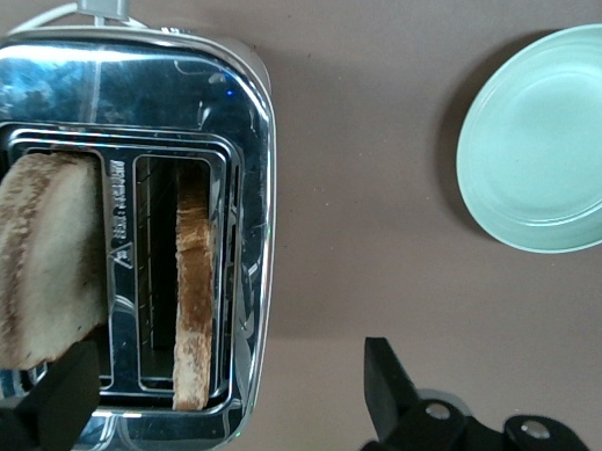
Prompt: Which direction, right or left, do you sweep the toaster to get it farther from the gripper, as the camera sees it?
Response: Left

Prompt: Is the right half of the image free of the toaster?
Response: Yes

